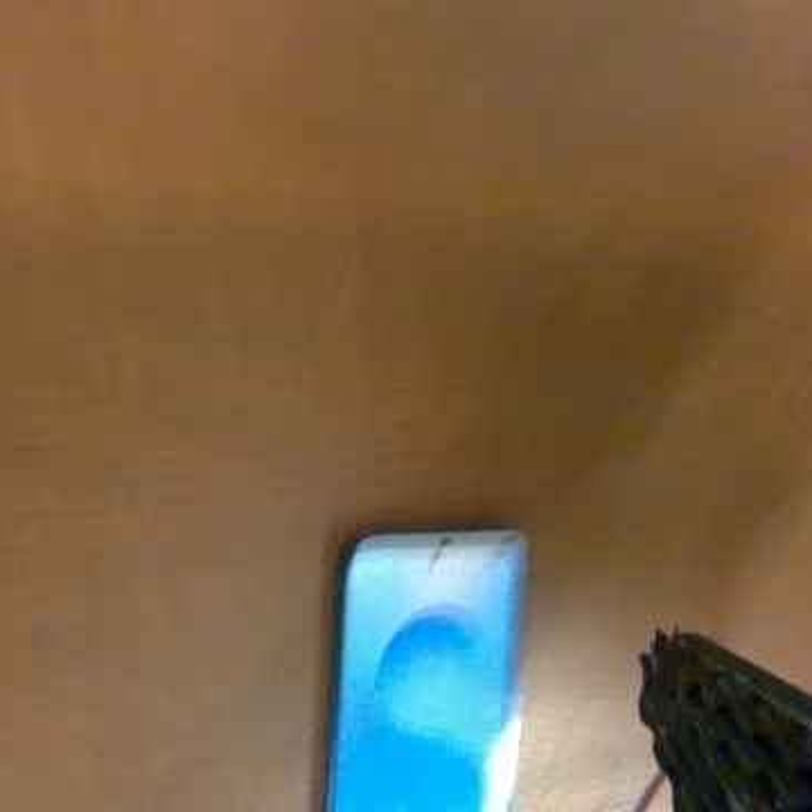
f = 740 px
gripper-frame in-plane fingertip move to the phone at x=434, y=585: Right by 1.6 inches, down by 3.9 inches.
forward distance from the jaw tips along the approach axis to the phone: 5.3 inches.
